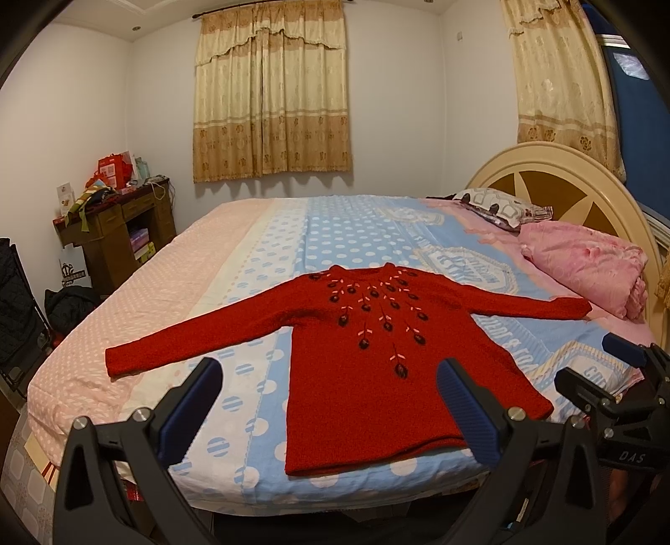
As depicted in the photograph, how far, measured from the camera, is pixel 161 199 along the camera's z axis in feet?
6.383

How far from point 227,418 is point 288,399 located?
0.288ft

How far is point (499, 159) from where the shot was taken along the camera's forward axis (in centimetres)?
133.7

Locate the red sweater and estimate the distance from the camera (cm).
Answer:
(377, 356), 38.5 cm

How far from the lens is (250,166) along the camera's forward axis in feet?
6.808

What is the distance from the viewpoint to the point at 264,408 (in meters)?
0.307

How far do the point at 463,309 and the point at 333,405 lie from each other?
1.143 ft

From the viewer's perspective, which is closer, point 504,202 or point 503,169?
point 504,202

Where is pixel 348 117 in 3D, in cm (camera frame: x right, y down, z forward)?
(17.9, -152.6, 195.0)

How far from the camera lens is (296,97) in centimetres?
181.2

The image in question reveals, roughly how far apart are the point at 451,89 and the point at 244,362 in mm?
2779

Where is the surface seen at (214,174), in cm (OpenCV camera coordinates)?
(-108.5, -105.3, 208.2)

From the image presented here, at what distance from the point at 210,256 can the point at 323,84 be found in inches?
79.04

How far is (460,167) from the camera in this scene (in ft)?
6.339

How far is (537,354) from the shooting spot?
0.326 m

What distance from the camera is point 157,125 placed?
1.776 metres

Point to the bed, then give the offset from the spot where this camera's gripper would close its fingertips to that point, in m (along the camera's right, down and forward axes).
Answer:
[335, 234], offset (0.023, -0.215, 0.776)

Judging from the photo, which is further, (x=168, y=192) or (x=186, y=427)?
(x=168, y=192)

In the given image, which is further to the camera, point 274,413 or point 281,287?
point 281,287
